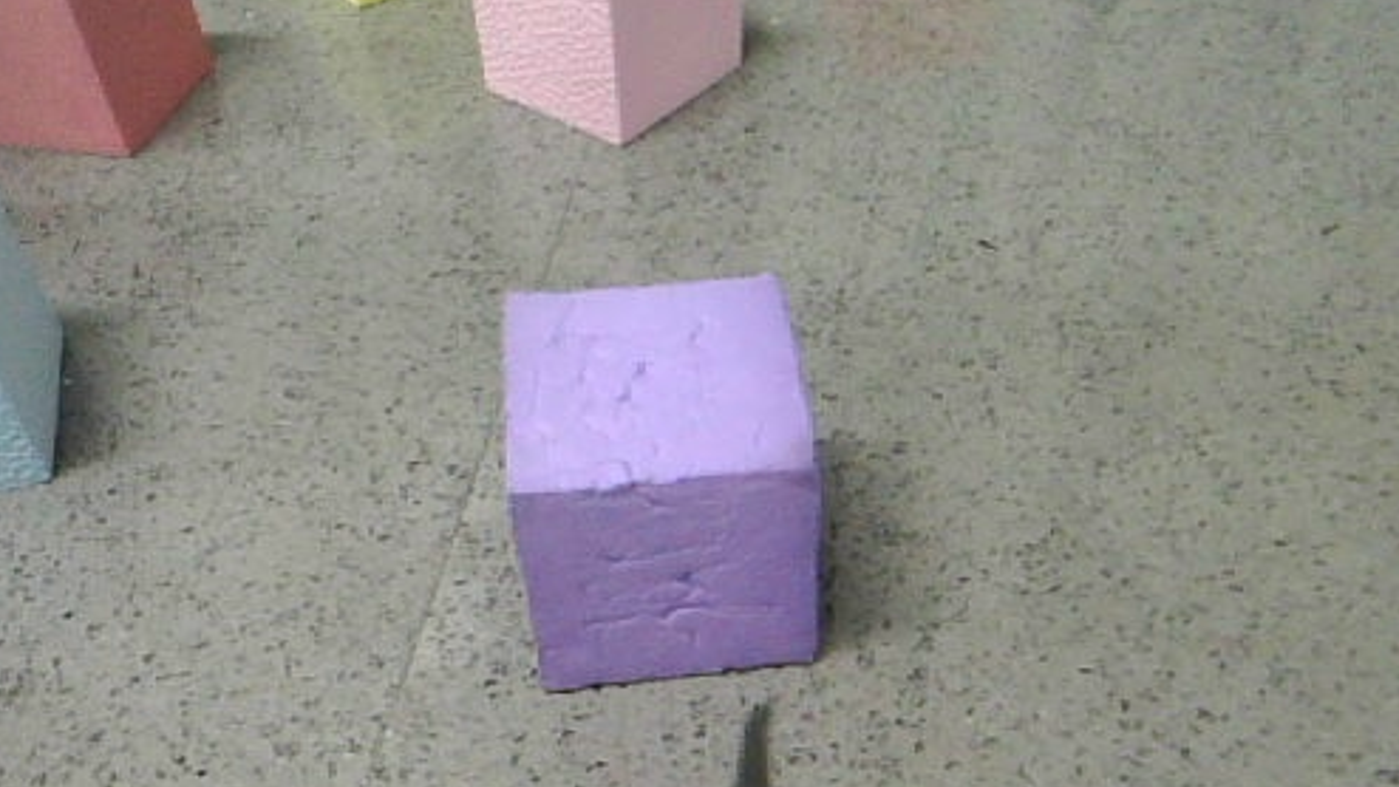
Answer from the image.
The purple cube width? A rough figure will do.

roughly 56 mm

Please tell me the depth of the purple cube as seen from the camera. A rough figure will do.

roughly 264 mm

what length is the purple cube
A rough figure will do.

roughly 81 mm

